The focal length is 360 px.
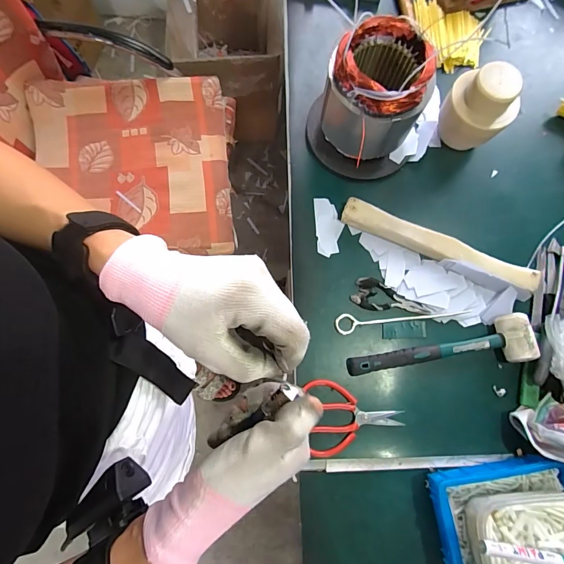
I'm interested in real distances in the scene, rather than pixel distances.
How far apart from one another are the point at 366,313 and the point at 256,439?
1.291ft

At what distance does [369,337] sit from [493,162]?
0.400 metres

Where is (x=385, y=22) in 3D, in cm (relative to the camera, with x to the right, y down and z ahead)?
(14.5, -36.4, 50.4)

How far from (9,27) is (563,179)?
1095mm

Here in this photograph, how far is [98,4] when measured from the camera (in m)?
1.410

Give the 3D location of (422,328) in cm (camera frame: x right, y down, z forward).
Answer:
(22.6, 7.5, 57.9)

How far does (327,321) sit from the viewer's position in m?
0.586

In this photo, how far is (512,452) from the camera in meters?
0.539

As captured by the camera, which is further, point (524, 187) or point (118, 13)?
point (118, 13)

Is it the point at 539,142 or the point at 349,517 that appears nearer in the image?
the point at 349,517

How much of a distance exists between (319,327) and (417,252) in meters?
0.212

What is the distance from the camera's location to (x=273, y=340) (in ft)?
0.701

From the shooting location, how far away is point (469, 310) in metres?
0.583

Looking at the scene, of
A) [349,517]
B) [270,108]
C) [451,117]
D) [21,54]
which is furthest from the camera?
[270,108]

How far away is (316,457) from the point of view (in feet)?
1.746

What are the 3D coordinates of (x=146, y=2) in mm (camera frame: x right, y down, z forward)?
(-528, -1094, 1407)

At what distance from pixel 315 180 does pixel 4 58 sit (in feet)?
2.255

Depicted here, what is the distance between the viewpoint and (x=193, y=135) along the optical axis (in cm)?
85.7

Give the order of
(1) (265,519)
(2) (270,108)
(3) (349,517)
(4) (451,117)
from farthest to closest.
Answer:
(2) (270,108) → (1) (265,519) → (4) (451,117) → (3) (349,517)

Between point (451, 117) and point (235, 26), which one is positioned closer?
point (451, 117)

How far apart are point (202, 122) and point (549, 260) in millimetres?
774

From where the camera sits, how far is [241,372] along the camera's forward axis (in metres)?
0.228

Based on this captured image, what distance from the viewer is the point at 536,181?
651 millimetres
